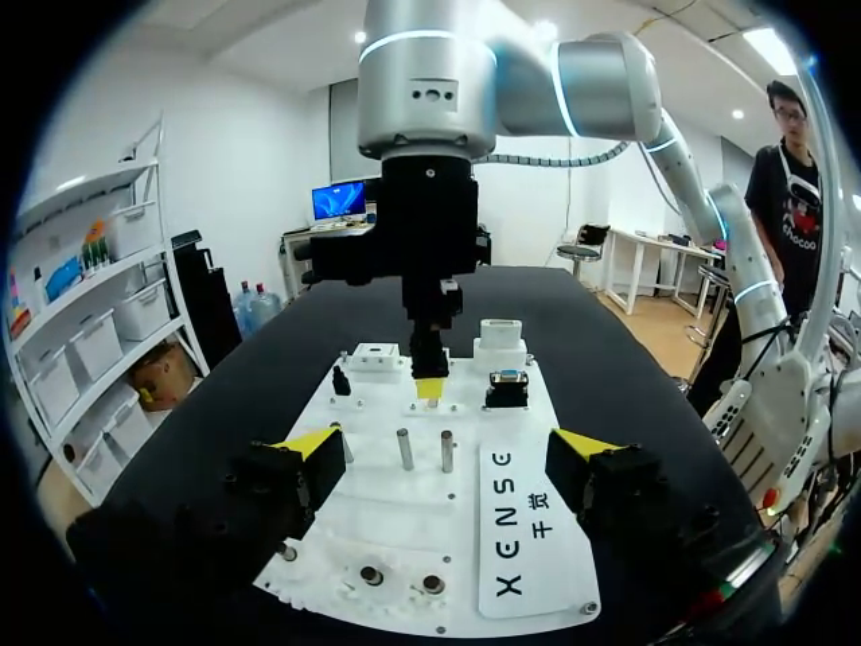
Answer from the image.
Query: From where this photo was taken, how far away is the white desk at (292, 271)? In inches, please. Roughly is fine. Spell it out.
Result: ninety-nine inches
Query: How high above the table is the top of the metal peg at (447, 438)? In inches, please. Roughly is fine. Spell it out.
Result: two inches
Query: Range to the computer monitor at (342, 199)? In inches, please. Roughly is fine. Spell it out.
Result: one hundred four inches
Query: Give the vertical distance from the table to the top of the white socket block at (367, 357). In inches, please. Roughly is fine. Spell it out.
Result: one inch
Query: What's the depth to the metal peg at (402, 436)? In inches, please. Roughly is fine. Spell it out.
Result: seven inches
